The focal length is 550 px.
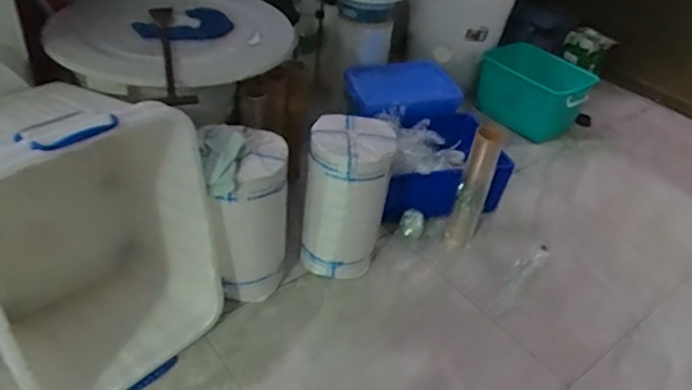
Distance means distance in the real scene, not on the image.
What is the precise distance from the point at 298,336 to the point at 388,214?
24.36 inches

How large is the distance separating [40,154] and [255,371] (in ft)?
2.73

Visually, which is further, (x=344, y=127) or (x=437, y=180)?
(x=437, y=180)

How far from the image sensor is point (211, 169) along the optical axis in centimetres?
148.9

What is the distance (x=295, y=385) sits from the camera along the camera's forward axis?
152.3 cm

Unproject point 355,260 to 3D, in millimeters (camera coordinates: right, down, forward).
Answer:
(32, 221, 1855)

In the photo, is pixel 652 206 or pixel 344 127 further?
pixel 652 206

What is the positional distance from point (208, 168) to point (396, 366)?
0.77m

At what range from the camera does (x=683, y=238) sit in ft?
7.27

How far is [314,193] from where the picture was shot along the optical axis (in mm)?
1695

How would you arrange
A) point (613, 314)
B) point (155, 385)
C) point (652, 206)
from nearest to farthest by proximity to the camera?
point (155, 385)
point (613, 314)
point (652, 206)

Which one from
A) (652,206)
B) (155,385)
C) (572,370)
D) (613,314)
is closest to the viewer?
(155,385)

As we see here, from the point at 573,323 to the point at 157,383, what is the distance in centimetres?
129.0

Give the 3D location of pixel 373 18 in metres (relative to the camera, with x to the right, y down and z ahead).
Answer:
(0.132, -0.859, 2.681)

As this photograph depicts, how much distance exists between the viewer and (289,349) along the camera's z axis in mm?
1625

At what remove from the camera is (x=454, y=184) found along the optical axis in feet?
6.80

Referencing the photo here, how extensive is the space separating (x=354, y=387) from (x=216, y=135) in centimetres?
80.4

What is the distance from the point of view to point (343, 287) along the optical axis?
1825 mm

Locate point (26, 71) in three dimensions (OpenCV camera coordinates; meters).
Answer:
(-0.965, -0.371, 1.660)

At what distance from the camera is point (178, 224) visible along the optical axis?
1684 millimetres

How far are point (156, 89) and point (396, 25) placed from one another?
5.060ft

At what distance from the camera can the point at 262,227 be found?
5.382 ft

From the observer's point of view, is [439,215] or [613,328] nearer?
[613,328]
